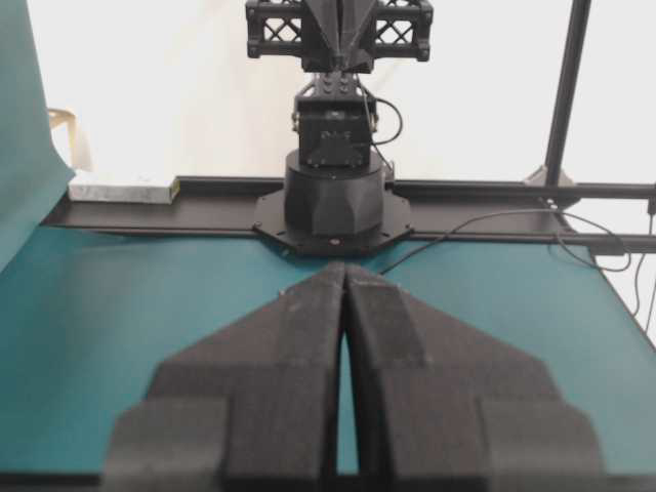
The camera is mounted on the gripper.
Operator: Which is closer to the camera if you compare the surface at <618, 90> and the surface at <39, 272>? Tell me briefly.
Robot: The surface at <39, 272> is closest.
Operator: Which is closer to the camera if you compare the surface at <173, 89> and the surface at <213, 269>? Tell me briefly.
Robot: The surface at <213, 269> is closest.
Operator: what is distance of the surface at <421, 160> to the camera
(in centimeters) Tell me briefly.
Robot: 126.7 centimetres from the camera.
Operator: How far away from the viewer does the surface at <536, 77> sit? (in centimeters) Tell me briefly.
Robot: 116.7 centimetres from the camera.
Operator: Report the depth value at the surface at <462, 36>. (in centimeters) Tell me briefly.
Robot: Close to 113.8 centimetres.
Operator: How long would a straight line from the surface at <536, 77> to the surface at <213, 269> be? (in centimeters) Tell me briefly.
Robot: About 72.1 centimetres, straight-line.
